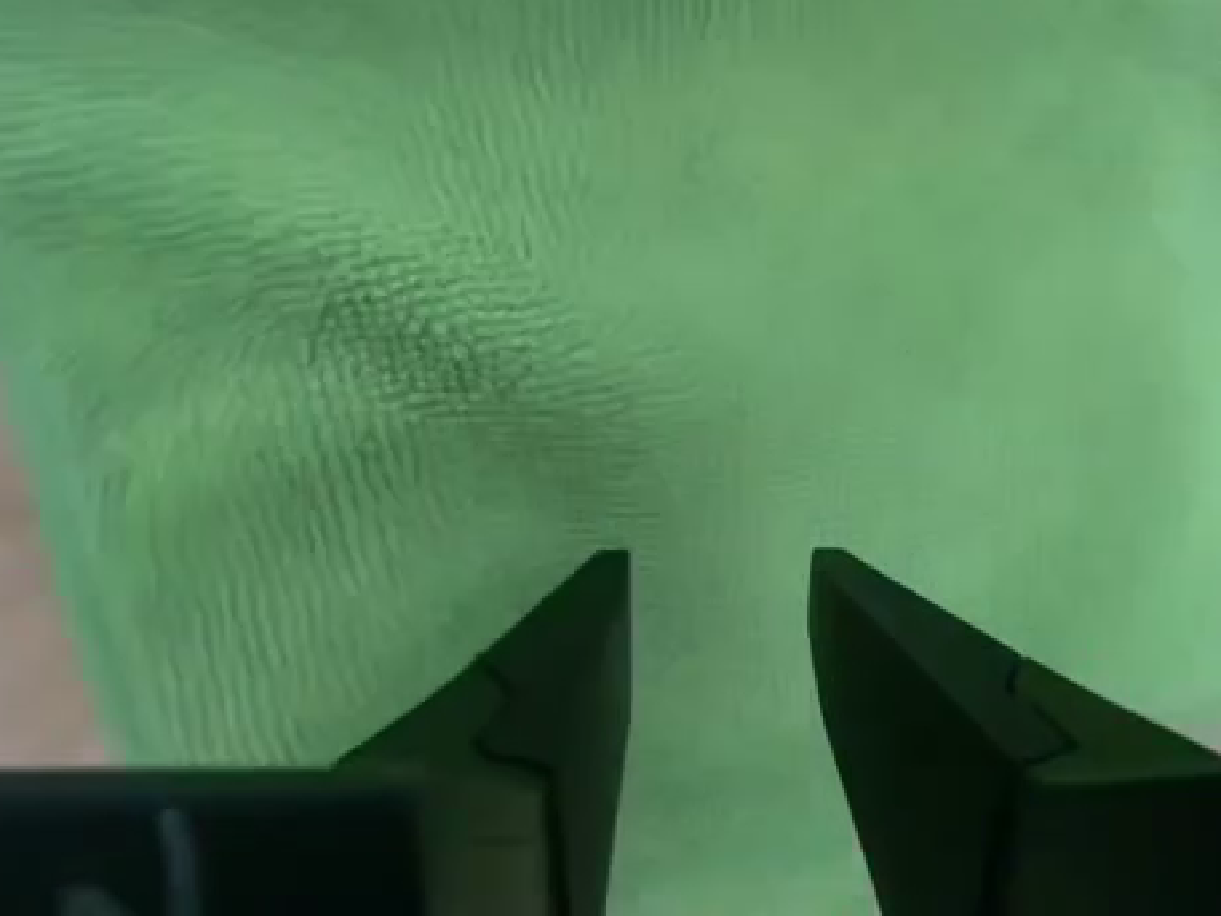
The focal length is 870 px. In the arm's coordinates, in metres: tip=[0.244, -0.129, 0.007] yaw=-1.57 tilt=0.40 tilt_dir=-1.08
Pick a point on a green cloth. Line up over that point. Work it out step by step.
Green cloth: pixel (506, 260)
Spot straight below the gripper: (679, 561)
Gap right in the picture ≈ -0.023 m
Gap up in the picture ≈ 0.041 m
Picture right, in the arm's axes = (cos(yaw), sin(yaw)) = (cos(-1.57), sin(-1.57)) = (0.001, -1.000)
Picture up, in the arm's axes = (-sin(yaw), cos(yaw)) = (1.000, 0.001)
Move = gap right · picture right + gap up · picture up = -0.023 · (0.001, -1.000) + 0.041 · (1.000, 0.001) = (0.041, 0.023) m
New position = tip + move = (0.244, -0.129) + (0.041, 0.023) = (0.285, -0.106) m
Length of the move = √(0.041² + 0.023²) = 0.047 m
Lined up to begin with (within 0.02 m)? 0.047 ≥ 0.02, so no
